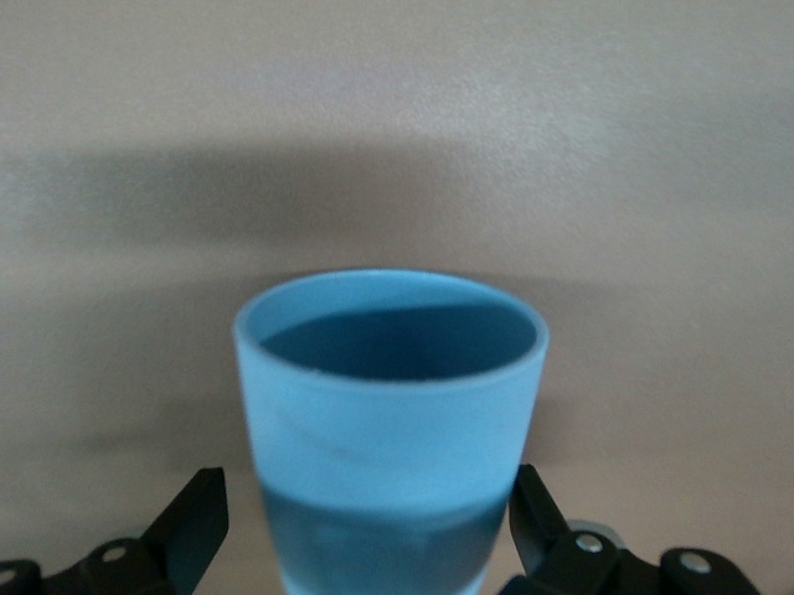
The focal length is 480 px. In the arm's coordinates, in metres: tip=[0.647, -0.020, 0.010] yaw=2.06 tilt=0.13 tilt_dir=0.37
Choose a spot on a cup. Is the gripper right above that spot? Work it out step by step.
Cup: pixel (414, 480)
Going straight down, the gripper lands at: (368, 474)
Error right in the picture ≈ 0.014 m
Error up in the picture ≈ 0.031 m
Picture right, in the arm's axes = (cos(yaw), sin(yaw)) = (cos(2.06), sin(2.06)) = (-0.470, 0.883)
Picture up, in the arm's axes = (-sin(yaw), cos(yaw)) = (-0.883, -0.470)
Move = error right × picture right + error up × picture up = 0.014 × (-0.470, 0.883) + 0.031 × (-0.883, -0.470) = (-0.034, -0.002) m
Goal = tip + move = (0.647, -0.020) + (-0.034, -0.002) = (0.613, -0.022) m
Distance to move = √((-0.034)² + (-0.002)²) = 0.034 m
Lined up (within 0.02 m)? 0.034 ≥ 0.02, so no
